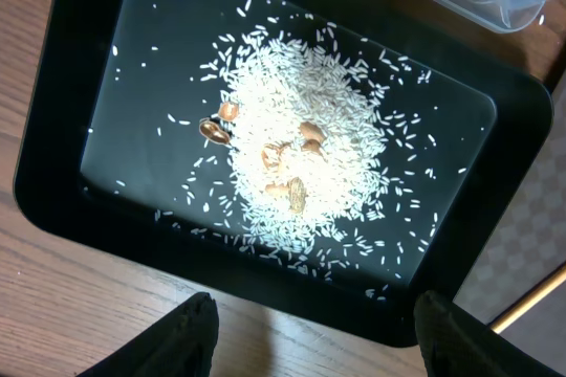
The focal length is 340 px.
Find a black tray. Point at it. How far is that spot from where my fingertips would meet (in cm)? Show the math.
Where the fingertips would meet: at (310, 309), depth ≈ 9.5 cm
Black tray: at (482, 105), depth ≈ 22.6 cm
Forward = object depth − fingertip depth = 22.6 − 9.5 = 13.1 cm
Right of the fingertips ≈ 11.4 cm
Down from the fingertips ≈ -9.0 cm
Total distance = √(forward² + right² + down²) = √(13.1² + 11.4² + (-9.0)²) = 19.6 cm
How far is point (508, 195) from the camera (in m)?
0.206
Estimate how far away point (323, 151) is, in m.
0.224
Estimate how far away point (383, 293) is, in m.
0.259
